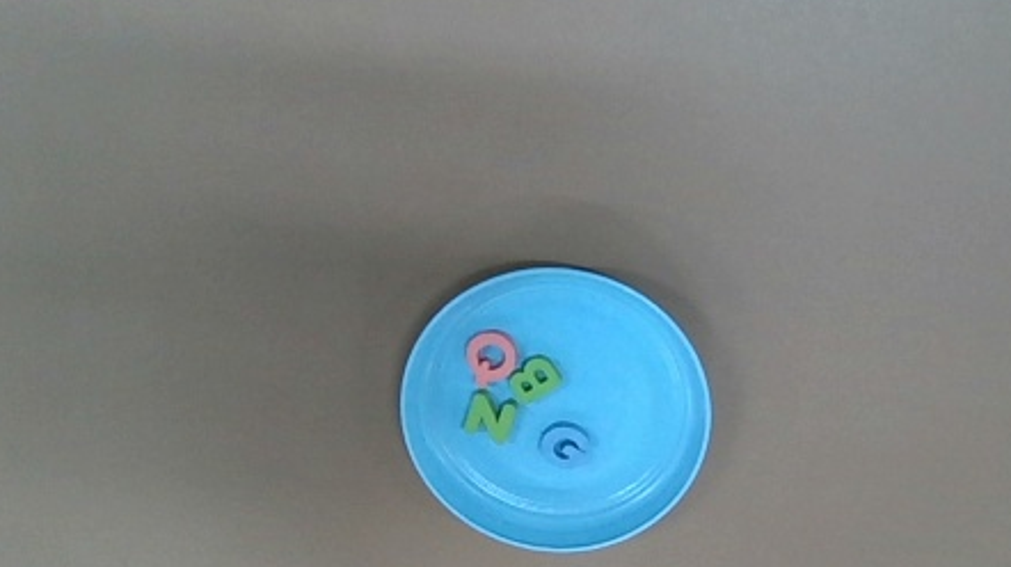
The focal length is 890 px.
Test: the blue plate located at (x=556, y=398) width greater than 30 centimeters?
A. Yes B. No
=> B. No
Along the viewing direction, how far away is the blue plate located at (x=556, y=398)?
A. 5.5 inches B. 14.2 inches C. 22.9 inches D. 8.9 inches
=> C. 22.9 inches
